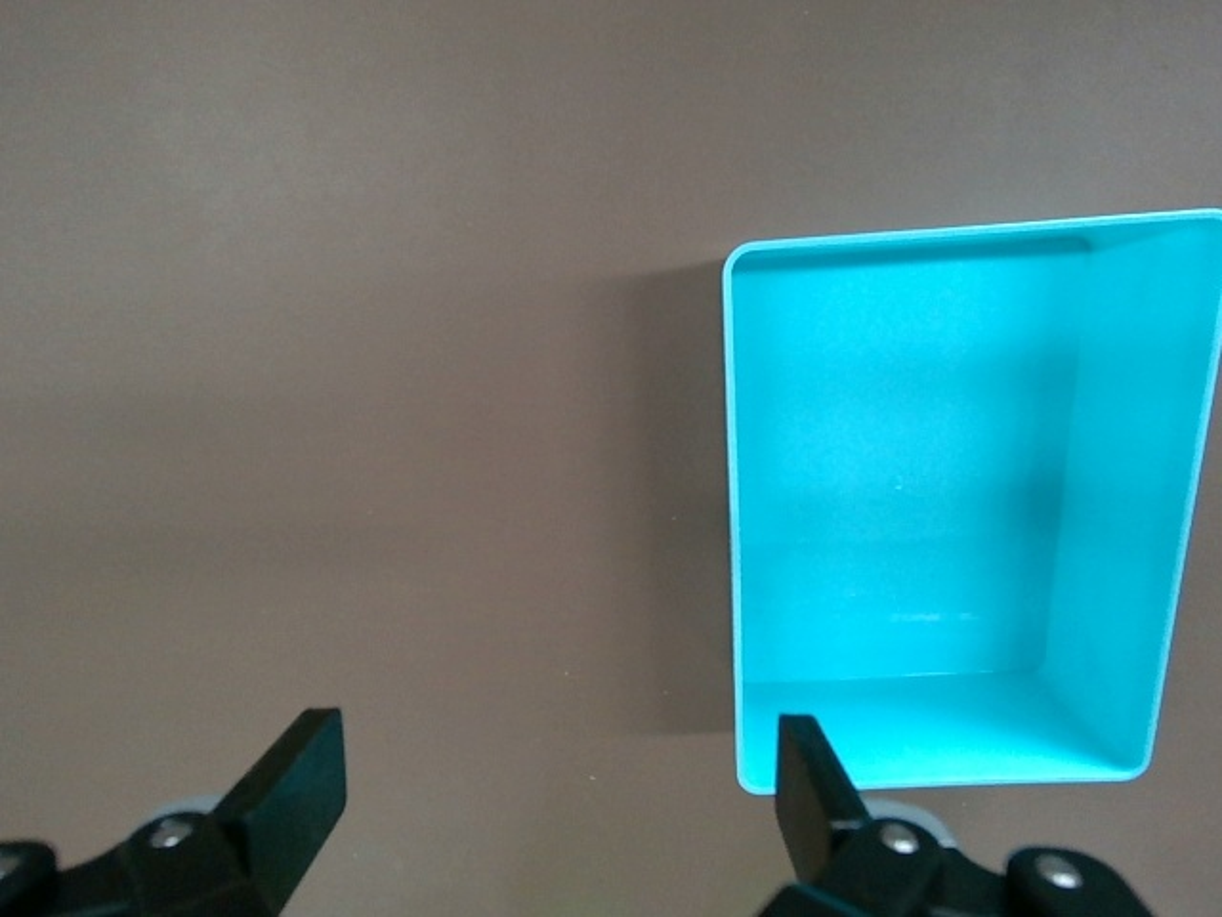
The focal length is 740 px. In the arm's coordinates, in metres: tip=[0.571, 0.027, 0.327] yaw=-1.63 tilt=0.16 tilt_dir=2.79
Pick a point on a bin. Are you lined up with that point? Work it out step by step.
Bin: pixel (915, 478)
Going straight down, the gripper lands at: (617, 418)
Error right in the image ≈ 0.197 m
Error up in the image ≈ -0.041 m
Image right, in the arm's axes = (cos(yaw), sin(yaw)) = (cos(-1.63), sin(-1.63)) = (-0.059, -0.998)
Image up, in the arm's axes = (-sin(yaw), cos(yaw)) = (0.998, -0.059)
Move = error right * image right + error up * image up = 0.197 * (-0.059, -0.998) + (-0.041) * (0.998, -0.059) = (-0.053, -0.194) m
New position = tip + move = (0.571, 0.027) + (-0.053, -0.194) = (0.518, -0.167) m
Length of the move = sqrt((-0.053)^2 + (-0.194)^2) = 0.201 m
Lined up (within 0.02 m)? 0.201 >= 0.02, so no
